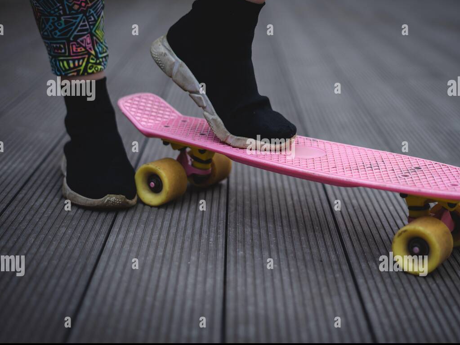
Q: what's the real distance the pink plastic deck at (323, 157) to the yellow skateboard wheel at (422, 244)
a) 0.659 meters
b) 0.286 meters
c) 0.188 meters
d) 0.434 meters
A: c
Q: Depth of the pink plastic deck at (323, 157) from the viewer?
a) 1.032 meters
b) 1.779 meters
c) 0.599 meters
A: a
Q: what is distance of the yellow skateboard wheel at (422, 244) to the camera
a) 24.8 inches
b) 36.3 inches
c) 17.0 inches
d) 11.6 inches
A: b
